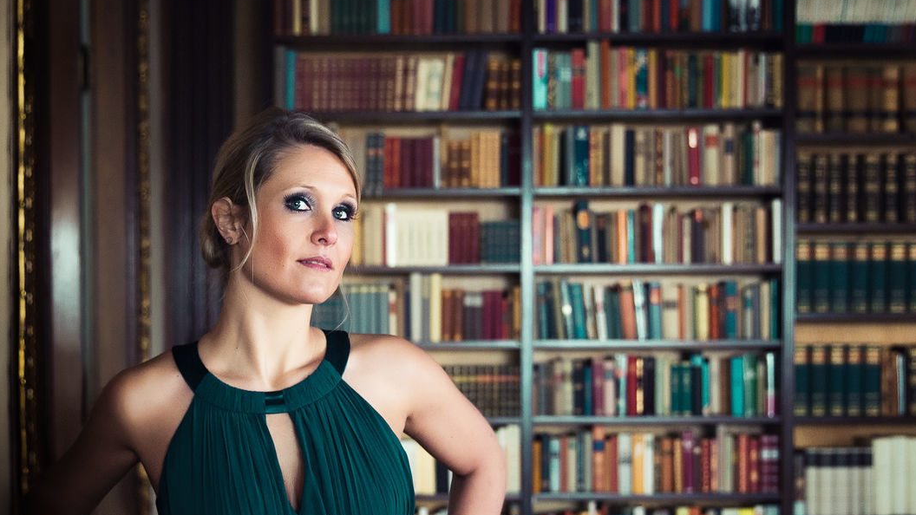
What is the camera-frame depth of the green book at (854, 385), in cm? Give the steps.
Edges: (853, 345), (853, 416)
Actual size parallel to the image plane ~ 25.5 cm
Size in the image = 416 - 345 = 71 px
Focal length ~ 870 px
Depth = focal length * actual size / size in the image = 870 * 25.5 / 71 = 312.5 cm
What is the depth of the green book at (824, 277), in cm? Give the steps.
Edges: (823, 242), (825, 312)
Actual size parallel to the image plane ~ 25.2 cm
Size in the image = sqrt((825 - 823)**2 + (312 - 242)**2) = 70 px
Depth = focal length * actual size / size in the image = 870 * 25.2 / 70 = 313.2 cm
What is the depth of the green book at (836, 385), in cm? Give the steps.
Edges: (837, 344), (837, 416)
Actual size parallel to the image plane ~ 25.7 cm
Size in the image = 416 - 344 = 72 px
Depth = focal length * actual size / size in the image = 870 * 25.7 / 72 = 310.5 cm
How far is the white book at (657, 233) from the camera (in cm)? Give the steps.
Edges: (658, 203), (657, 263)
Actual size parallel to the image plane ~ 21.9 cm
Size in the image = sqrt((658 - 657)**2 + (263 - 203)**2) = 60 px
Depth = focal length * actual size / size in the image = 870 * 21.9 / 60 = 317.6 cm
